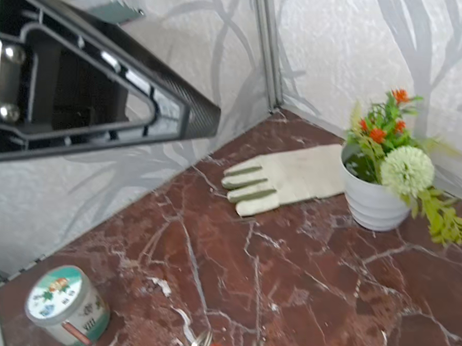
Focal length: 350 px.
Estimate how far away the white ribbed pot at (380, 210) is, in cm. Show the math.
True size ≈ 13.6 cm
Edge pixels: (340, 166), (394, 228)
Size in the image = √((394 - 340)² + (228 - 166)²) = 82 px
Distance from the camera = focal length · true size / size in the image = 350 · 13.6 / 82 = 58.0 cm
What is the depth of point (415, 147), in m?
0.462
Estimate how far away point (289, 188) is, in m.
0.682
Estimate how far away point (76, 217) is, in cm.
76.0
